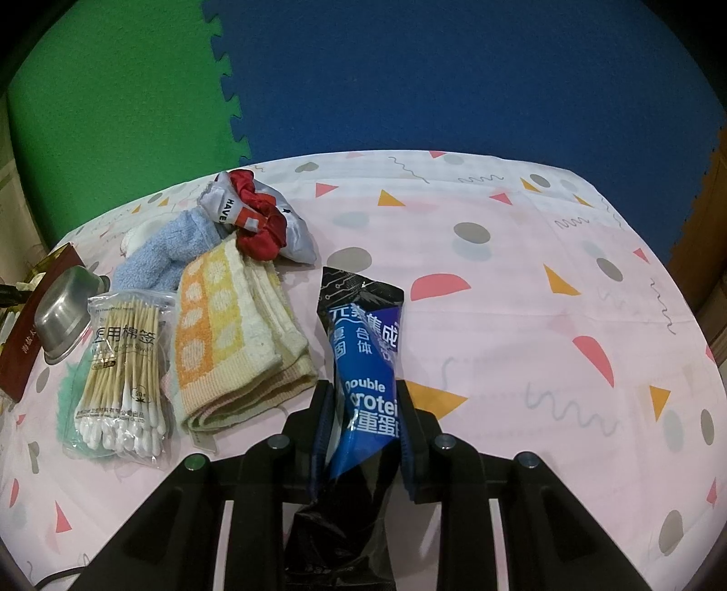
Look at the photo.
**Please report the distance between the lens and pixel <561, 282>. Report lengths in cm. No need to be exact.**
16 centimeters

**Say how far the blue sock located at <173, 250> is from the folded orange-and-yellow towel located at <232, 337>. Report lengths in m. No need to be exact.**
0.11 meters

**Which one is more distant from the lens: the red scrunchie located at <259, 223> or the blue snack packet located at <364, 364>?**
The red scrunchie

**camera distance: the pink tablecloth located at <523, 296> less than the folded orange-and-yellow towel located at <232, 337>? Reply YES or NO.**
NO

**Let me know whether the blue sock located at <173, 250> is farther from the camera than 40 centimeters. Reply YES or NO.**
NO

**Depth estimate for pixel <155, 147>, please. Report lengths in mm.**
327 millimeters

